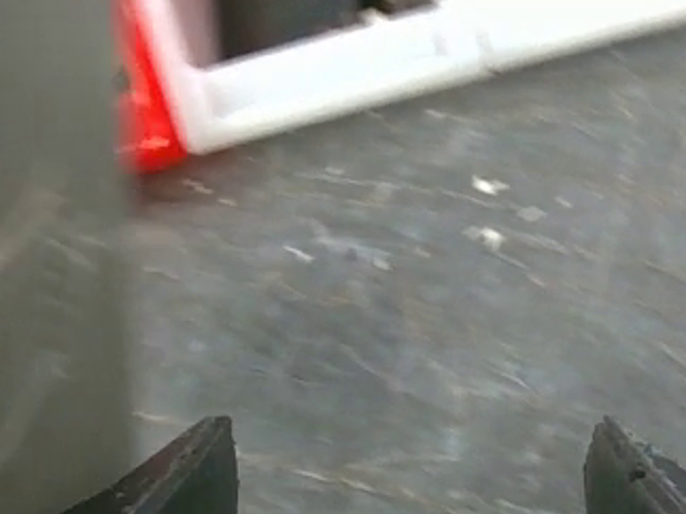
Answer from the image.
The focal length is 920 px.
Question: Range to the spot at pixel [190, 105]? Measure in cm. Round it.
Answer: 36 centimetres

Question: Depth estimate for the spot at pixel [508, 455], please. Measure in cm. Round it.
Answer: 29 centimetres

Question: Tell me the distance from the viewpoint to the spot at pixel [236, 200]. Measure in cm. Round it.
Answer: 38 centimetres

